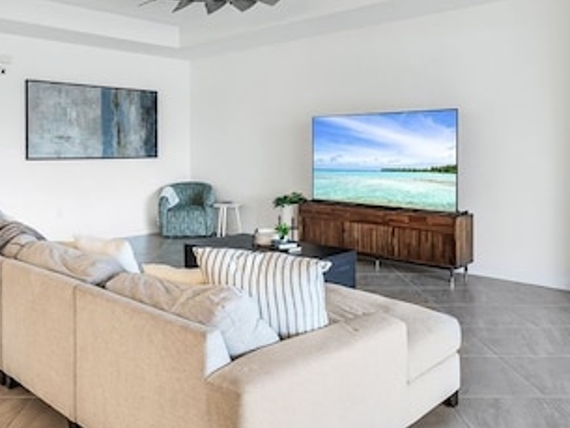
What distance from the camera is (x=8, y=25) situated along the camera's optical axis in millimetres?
5282

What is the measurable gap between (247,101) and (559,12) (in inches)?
147

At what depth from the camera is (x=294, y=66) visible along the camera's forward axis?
251 inches

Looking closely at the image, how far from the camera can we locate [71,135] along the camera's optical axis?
6414 millimetres

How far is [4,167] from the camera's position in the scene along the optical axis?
230 inches

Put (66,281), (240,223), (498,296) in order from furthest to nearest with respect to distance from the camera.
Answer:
1. (240,223)
2. (498,296)
3. (66,281)

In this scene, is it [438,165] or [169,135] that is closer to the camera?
[438,165]

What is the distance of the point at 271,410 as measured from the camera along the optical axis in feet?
5.29

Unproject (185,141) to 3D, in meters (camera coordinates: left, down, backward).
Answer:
(1.50, -1.11, -7.75)

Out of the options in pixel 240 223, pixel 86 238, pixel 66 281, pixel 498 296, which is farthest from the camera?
pixel 240 223

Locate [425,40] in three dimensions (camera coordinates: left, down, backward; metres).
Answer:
(-1.38, -1.75, -5.25)

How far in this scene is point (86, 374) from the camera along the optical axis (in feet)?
7.04

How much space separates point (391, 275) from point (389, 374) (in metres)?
3.06

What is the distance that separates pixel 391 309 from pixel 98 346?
136 cm

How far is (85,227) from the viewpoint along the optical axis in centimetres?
674

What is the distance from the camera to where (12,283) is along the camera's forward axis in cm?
260

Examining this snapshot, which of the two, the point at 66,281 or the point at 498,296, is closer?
the point at 66,281

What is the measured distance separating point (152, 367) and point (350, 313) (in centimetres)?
102

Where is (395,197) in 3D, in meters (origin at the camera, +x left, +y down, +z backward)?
(-1.03, -0.18, -5.17)

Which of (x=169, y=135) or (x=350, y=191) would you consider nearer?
(x=350, y=191)

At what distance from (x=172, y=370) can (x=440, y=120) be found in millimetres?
3791

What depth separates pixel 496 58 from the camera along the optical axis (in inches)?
192

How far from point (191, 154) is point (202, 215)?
123 centimetres
